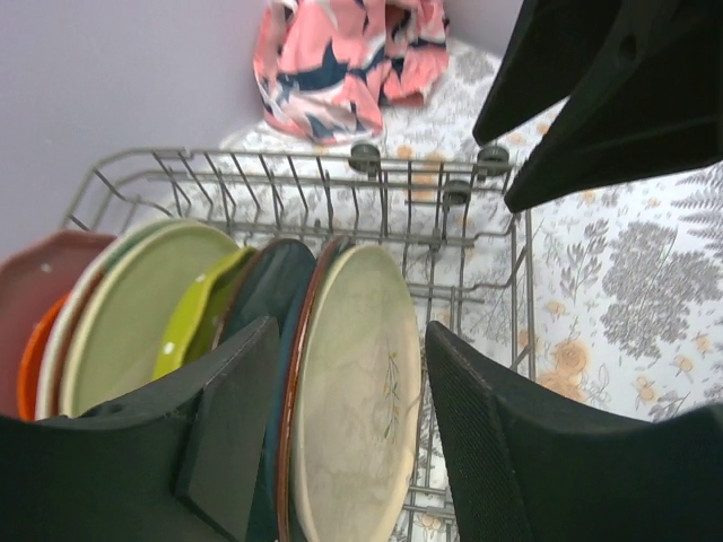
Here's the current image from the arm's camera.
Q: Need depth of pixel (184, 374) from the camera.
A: About 9.5 cm.
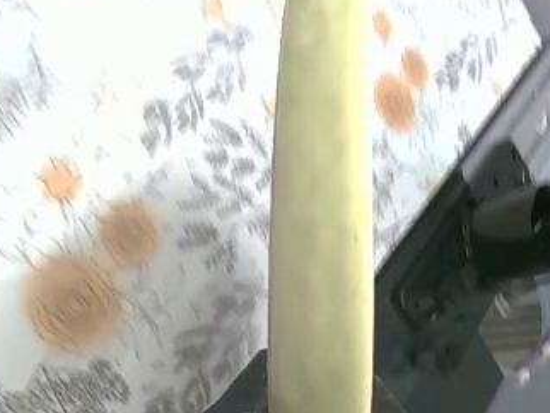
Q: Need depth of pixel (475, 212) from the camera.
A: About 45.6 cm.
